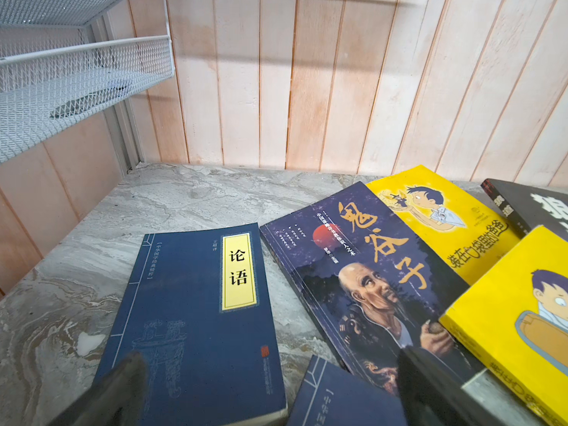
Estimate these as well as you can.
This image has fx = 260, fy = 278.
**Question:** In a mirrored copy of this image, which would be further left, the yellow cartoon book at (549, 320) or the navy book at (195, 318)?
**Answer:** the yellow cartoon book

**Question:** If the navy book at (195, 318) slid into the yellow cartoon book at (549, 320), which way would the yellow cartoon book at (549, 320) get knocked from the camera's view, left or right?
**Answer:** right

